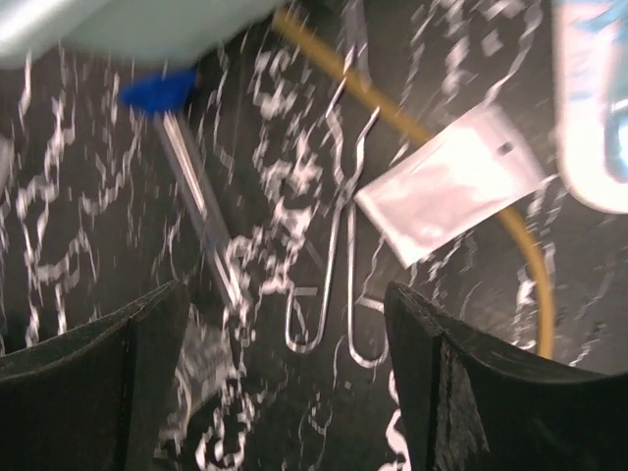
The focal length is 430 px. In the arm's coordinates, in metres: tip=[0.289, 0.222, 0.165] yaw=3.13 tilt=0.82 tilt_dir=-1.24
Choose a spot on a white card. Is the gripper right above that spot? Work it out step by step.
White card: pixel (448, 182)
Spot straight below the gripper: (365, 242)
Error right in the image ≈ 0.053 m
Error up in the image ≈ 0.040 m
Image right, in the arm's axes = (cos(yaw), sin(yaw)) = (cos(3.13), sin(3.13)) = (-1.000, 0.012)
Image up, in the arm's axes = (-sin(yaw), cos(yaw)) = (-0.012, -1.000)
Move = error right × image right + error up × image up = 0.053 × (-1.000, 0.012) + 0.040 × (-0.012, -1.000) = (-0.053, -0.039) m
New position = tip + move = (0.289, 0.222) + (-0.053, -0.039) = (0.236, 0.183) m
Distance to move = √((-0.053)² + (-0.039)²) = 0.066 m
Lined up (within 0.02 m)? 0.066 ≥ 0.02, so no
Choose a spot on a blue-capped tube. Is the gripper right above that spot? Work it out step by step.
Blue-capped tube: pixel (195, 201)
Spot straight below the gripper: (365, 242)
Error right in the image ≈ -0.129 m
Error up in the image ≈ 0.027 m
Image right, in the arm's axes = (cos(yaw), sin(yaw)) = (cos(3.13), sin(3.13)) = (-1.000, 0.012)
Image up, in the arm's axes = (-sin(yaw), cos(yaw)) = (-0.012, -1.000)
Move = error right × image right + error up × image up = -0.129 × (-1.000, 0.012) + 0.027 × (-0.012, -1.000) = (0.129, -0.029) m
New position = tip + move = (0.289, 0.222) + (0.129, -0.029) = (0.418, 0.193) m
Distance to move = √(0.129² + (-0.029)²) = 0.132 m
Lined up (within 0.02 m)? 0.132 ≥ 0.02, so no
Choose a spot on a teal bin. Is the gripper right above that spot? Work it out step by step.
Teal bin: pixel (85, 29)
Spot straight below the gripper: (365, 242)
Error right in the image ≈ -0.103 m
Error up in the image ≈ 0.107 m
Image right, in the arm's axes = (cos(yaw), sin(yaw)) = (cos(3.13), sin(3.13)) = (-1.000, 0.012)
Image up, in the arm's axes = (-sin(yaw), cos(yaw)) = (-0.012, -1.000)
Move = error right × image right + error up × image up = -0.103 × (-1.000, 0.012) + 0.107 × (-0.012, -1.000) = (0.102, -0.108) m
New position = tip + move = (0.289, 0.222) + (0.102, -0.108) = (0.391, 0.114) m
Distance to move = √(0.102² + (-0.108)²) = 0.149 m
Lined up (within 0.02 m)? 0.149 ≥ 0.02, so no
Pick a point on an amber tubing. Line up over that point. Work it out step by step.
Amber tubing: pixel (541, 276)
Spot straight below the gripper: (365, 242)
Error right in the image ≈ 0.108 m
Error up in the image ≈ -0.018 m
Image right, in the arm's axes = (cos(yaw), sin(yaw)) = (cos(3.13), sin(3.13)) = (-1.000, 0.012)
Image up, in the arm's axes = (-sin(yaw), cos(yaw)) = (-0.012, -1.000)
Move = error right × image right + error up × image up = 0.108 × (-1.000, 0.012) + (-0.018) × (-0.012, -1.000) = (-0.108, 0.019) m
New position = tip + move = (0.289, 0.222) + (-0.108, 0.019) = (0.181, 0.241) m
Distance to move = √((-0.108)² + 0.019²) = 0.110 m
Lined up before the move (within 0.02 m)? 0.110 ≥ 0.02, so no
